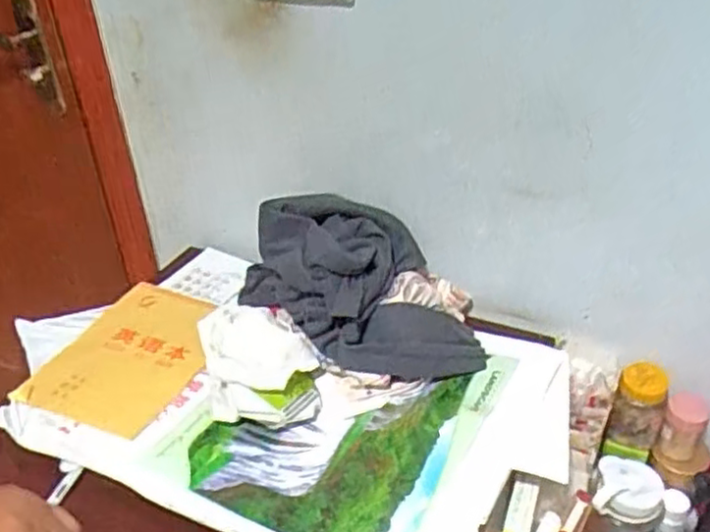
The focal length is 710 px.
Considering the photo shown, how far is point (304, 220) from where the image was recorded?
94.5cm

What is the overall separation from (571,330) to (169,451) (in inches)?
21.00

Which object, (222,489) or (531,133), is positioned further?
(531,133)

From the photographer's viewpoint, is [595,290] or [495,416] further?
[595,290]

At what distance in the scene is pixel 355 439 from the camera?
0.810 metres

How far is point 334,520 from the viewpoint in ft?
2.361

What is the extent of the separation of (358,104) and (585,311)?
0.411 meters

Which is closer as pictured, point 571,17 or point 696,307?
point 571,17

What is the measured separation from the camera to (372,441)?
80.1cm

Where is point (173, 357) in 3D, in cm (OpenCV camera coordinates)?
(-24.1, 12.2, 94.1)

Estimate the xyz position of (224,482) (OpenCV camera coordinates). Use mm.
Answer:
(-142, 236, 767)

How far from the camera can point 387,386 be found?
848mm

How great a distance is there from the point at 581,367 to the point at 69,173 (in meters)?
1.044

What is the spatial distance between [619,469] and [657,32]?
0.482m

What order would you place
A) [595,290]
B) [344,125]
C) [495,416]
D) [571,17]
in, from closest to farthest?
1. [571,17]
2. [495,416]
3. [595,290]
4. [344,125]

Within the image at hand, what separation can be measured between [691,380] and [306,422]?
0.492 metres

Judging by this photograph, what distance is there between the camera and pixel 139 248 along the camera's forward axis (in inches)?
59.34

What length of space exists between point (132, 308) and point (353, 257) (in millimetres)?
349

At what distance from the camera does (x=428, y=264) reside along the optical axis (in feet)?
3.257

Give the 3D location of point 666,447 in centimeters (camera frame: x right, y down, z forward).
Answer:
(40.4, 23.5, 91.0)

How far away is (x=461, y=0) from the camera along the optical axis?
2.470ft

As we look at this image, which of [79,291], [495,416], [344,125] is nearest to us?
[495,416]

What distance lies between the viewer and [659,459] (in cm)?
93.2
